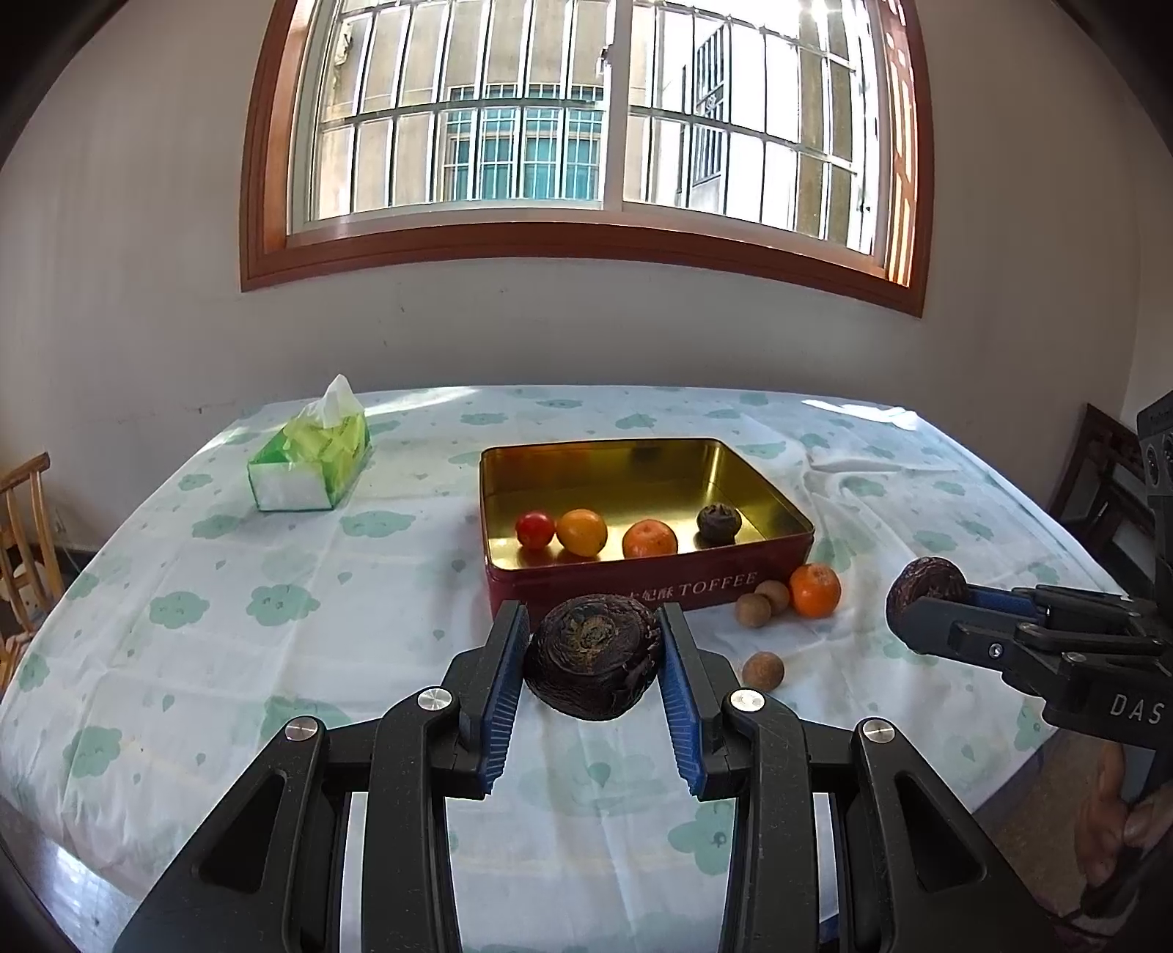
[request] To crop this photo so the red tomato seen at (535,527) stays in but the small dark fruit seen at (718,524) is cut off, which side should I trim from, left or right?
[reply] Right
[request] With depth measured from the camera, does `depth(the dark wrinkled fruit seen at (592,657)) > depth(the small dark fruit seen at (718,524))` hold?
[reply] No
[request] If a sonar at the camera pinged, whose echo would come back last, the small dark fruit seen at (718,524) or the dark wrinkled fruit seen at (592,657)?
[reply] The small dark fruit
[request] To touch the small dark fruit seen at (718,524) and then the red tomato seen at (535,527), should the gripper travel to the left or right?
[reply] Left
